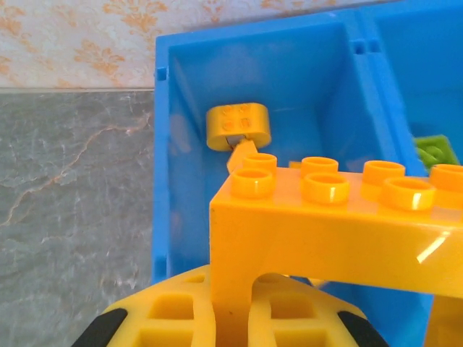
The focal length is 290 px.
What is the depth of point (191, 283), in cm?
7.8
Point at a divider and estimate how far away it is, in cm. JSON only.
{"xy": [372, 87], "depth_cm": 18.6}
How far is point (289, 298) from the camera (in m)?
0.070
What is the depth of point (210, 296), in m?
0.069
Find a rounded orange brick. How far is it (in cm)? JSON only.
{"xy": [236, 127], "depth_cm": 26.5}
